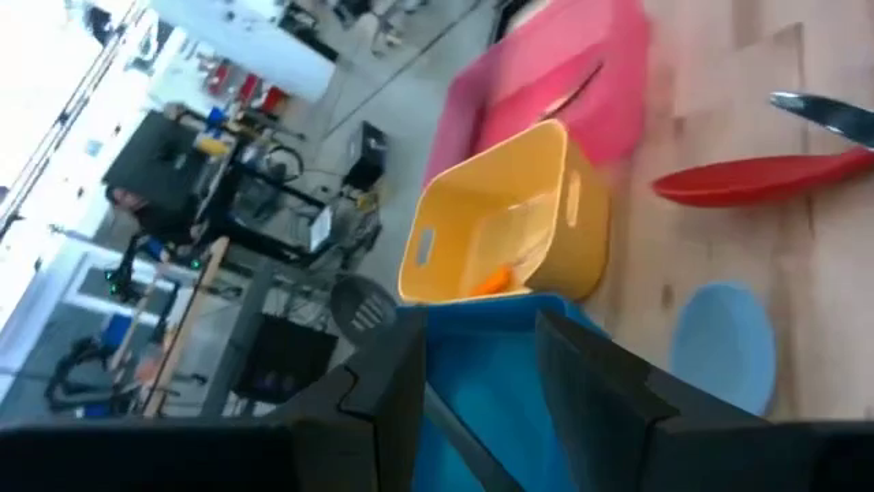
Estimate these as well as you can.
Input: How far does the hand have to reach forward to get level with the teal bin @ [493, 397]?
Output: It's 0.234 metres.
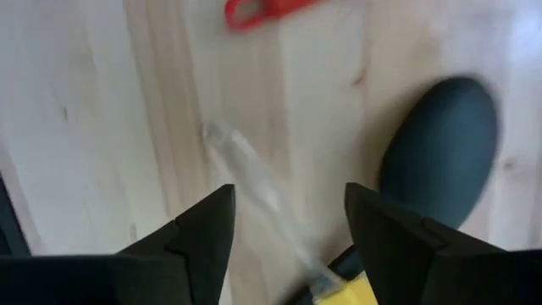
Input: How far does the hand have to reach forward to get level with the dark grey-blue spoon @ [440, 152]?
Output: It's 0.032 metres.
